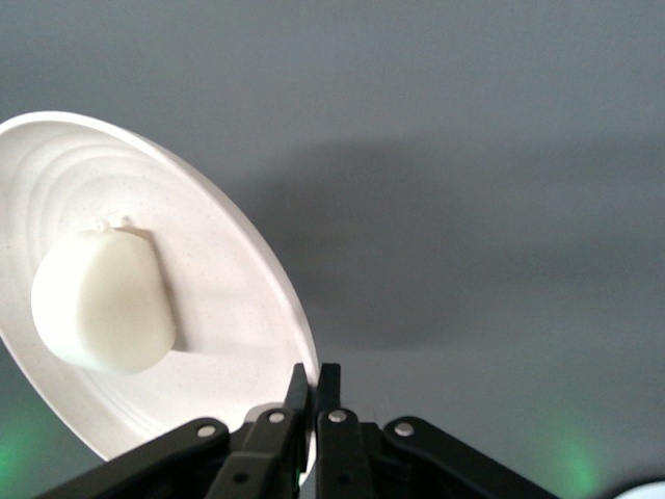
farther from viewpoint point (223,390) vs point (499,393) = point (499,393)
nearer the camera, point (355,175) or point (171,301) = point (171,301)
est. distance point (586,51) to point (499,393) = 0.34 m
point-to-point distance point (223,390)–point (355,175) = 0.22 m
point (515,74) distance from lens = 0.30 m
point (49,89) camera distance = 0.33 m
